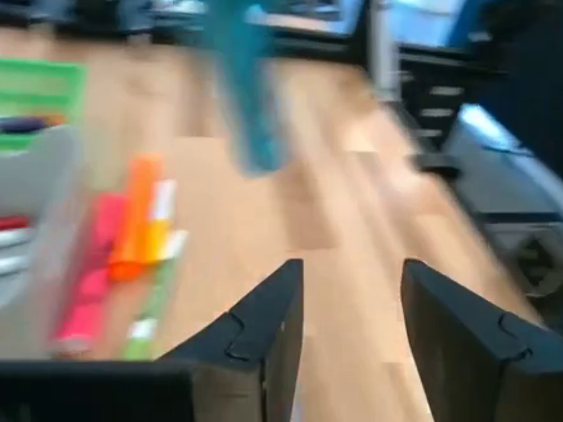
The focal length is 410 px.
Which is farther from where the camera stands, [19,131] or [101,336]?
[19,131]

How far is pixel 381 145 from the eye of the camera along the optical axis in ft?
1.54

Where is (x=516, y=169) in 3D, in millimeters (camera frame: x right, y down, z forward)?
(1307, -230, 2174)

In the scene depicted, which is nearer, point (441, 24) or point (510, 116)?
point (510, 116)

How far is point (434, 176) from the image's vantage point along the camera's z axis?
44.1cm

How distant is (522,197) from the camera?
198.1cm

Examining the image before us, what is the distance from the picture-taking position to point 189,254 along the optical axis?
0.31 m

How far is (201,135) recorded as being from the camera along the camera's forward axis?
1.389 ft

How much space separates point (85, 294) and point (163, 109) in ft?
0.82

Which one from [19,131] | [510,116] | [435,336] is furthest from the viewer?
[510,116]

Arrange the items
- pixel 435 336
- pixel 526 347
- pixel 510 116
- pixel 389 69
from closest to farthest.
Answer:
1. pixel 526 347
2. pixel 435 336
3. pixel 389 69
4. pixel 510 116

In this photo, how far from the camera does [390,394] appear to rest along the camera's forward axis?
251 mm

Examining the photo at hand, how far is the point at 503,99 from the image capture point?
233.9cm

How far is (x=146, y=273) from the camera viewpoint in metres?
0.29

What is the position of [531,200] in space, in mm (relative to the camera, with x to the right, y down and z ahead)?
(1269, -55, 1976)

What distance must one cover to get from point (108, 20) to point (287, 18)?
0.901 feet

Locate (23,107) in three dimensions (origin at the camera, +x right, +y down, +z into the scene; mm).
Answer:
(-220, -89, 370)

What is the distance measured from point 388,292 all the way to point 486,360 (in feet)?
0.84

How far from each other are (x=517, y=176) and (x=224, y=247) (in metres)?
2.26

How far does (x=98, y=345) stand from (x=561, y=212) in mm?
2270

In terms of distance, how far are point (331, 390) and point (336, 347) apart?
0.03 metres

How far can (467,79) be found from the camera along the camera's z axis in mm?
675

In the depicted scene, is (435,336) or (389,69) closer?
(435,336)
